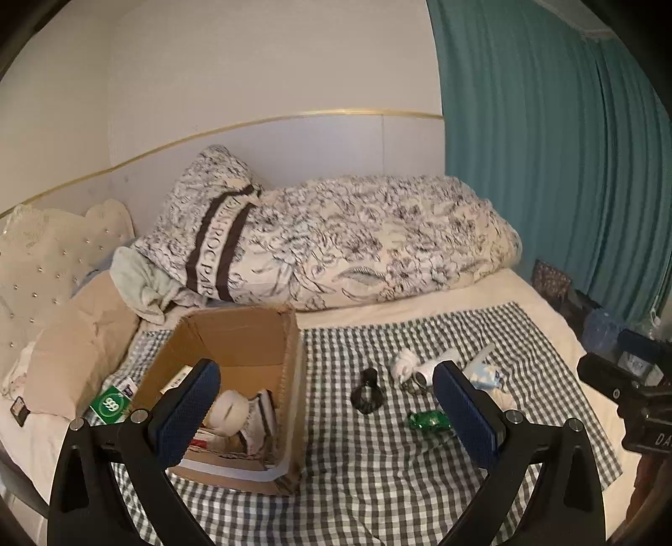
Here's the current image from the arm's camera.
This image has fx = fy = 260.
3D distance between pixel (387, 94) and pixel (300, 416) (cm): 135
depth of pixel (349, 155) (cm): 116
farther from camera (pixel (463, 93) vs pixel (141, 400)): pixel (463, 93)
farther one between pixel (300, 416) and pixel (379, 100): pixel (379, 100)
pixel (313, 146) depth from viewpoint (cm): 114
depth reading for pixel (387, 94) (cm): 99
